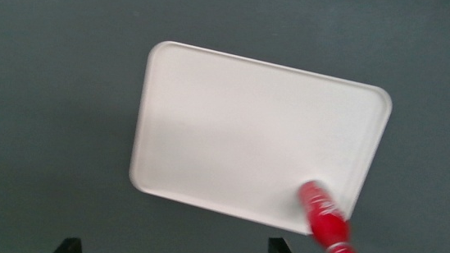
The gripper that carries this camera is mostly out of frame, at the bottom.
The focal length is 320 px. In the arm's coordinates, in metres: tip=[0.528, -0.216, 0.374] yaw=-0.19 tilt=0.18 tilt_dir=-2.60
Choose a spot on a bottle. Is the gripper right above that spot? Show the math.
Bottle: pixel (329, 224)
Spot straight below the gripper: (217, 110)
Gap right in the image ≈ 0.151 m
Gap up in the image ≈ -0.123 m
Image right, in the arm's axes = (cos(yaw), sin(yaw)) = (cos(-0.19), sin(-0.19)) = (0.982, -0.189)
Image up, in the arm's axes = (-sin(yaw), cos(yaw)) = (0.189, 0.982)
Move = gap right · image right + gap up · image up = 0.151 · (0.982, -0.189) + (-0.123) · (0.189, 0.982) = (0.125, -0.149) m
Target = tip + move = (0.528, -0.216) + (0.125, -0.149) = (0.653, -0.365) m
Length of the move = √(0.125² + (-0.149)²) = 0.194 m
Lined up (within 0.02 m)? 0.194 ≥ 0.02, so no
